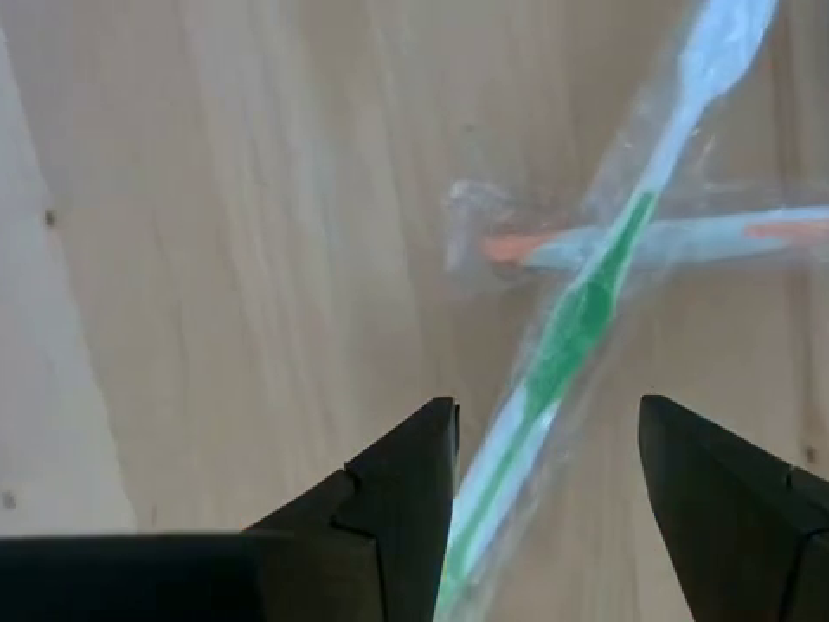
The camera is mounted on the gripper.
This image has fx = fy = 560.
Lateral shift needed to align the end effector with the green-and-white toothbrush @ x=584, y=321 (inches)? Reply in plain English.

The side offset from the fingertips to the green-and-white toothbrush @ x=584, y=321 works out to 0.5 in to the right.

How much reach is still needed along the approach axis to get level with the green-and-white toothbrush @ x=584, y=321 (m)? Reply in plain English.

Projected onto the approach axis, the distance from the fingertips to the green-and-white toothbrush @ x=584, y=321 comes to 0.037 m.

